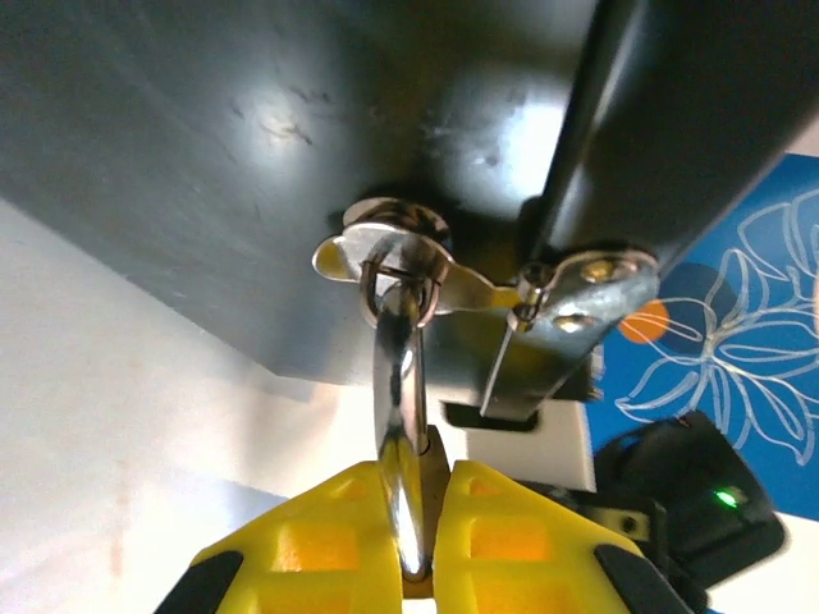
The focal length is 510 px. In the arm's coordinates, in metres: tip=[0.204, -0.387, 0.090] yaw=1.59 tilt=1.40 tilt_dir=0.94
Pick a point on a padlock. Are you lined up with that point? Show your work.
Padlock: pixel (438, 472)
Where the gripper would land if lowered vertically: (71, 414)
Gap right in the picture ~ 0.002 m
Gap up in the picture ~ 0.014 m (measured parallel to the ground, though from here the point appears below the landing spot)
Picture right, in the arm's axes = (cos(yaw), sin(yaw)) = (cos(1.59), sin(1.59)) = (-0.019, 1.000)
Picture up, in the arm's axes = (-sin(yaw), cos(yaw)) = (-1.000, -0.019)
Move = gap right * picture right + gap up * picture up = 0.002 * (-0.019, 1.000) + 0.014 * (-1.000, -0.019) = (-0.014, 0.002) m
New position = tip + move = (0.204, -0.387) + (-0.014, 0.002) = (0.190, -0.385) m
Length of the move = sqrt((-0.014)**2 + 0.002**2) = 0.014 m
Lined up (within 0.02 m)? 0.014 < 0.02, so yes
